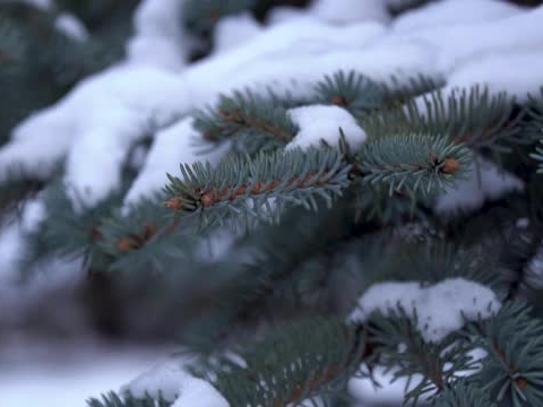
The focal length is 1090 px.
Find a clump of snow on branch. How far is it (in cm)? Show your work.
Location: (430, 304)
Endpoints: (359, 303), (500, 305)
Span in the image = √((500 - 359)² + (305 - 303)²) = 141 px
Actual span ≈ 8.5 cm
Depth = focal length × actual span / span in the image = 1090 × 8.5 / 141 = 65.7 cm
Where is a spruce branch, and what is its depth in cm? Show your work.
Location: (258, 184)
Endpoints: (165, 202), (348, 169)
Span in the image = √((348 - 165)² + (202 - 169)²) = 186 px
Actual span ≈ 9.4 cm
Depth = focal length × actual span / span in the image = 1090 × 9.4 / 186 = 55.1 cm
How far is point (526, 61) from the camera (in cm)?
65.6
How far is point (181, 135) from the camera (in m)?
0.703
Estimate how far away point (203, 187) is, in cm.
53.5
